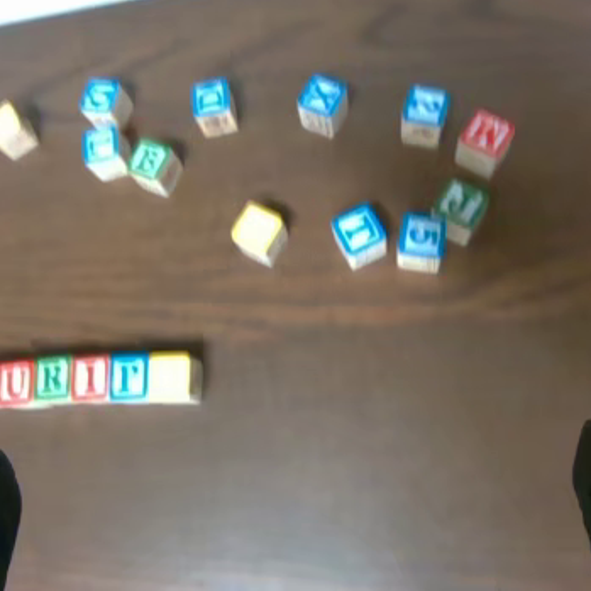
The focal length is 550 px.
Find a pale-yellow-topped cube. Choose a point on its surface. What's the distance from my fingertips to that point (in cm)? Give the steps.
Where the fingertips would meet: pixel (277, 485), depth ≈ 9.5 cm
Pale-yellow-topped cube: pixel (259, 234), depth ≈ 40.8 cm
Forward = object depth − fingertip depth = 40.8 − 9.5 = 31.3 cm
Right of the fingertips ≈ -1.4 cm
Down from the fingertips ≈ -7.1 cm
Straight-line distance = √(forward² + right² + down²) = √(31.3² + (-1.4)² + (-7.1)²) = 32.1 cm
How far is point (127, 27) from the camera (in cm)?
53.1
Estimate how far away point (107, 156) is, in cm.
45.3
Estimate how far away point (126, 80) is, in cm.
51.2
